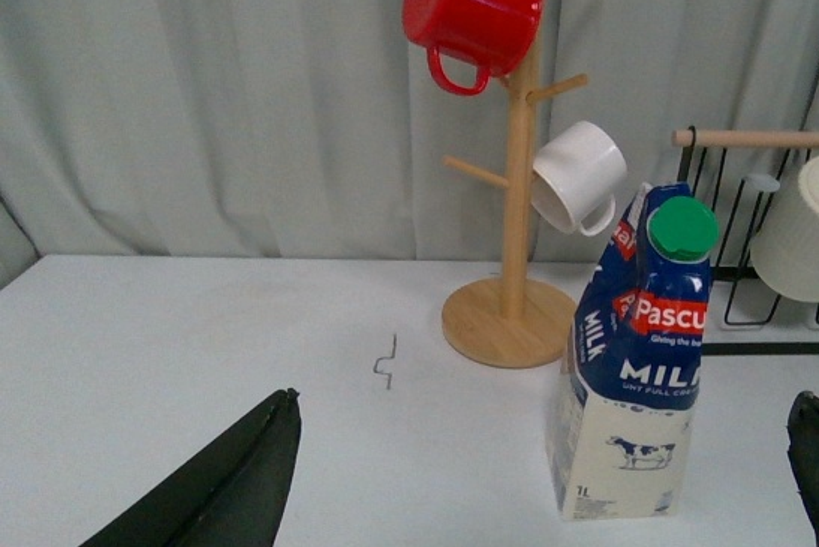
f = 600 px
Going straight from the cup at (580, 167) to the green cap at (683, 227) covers 8 inches.
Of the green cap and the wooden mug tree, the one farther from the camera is the wooden mug tree.
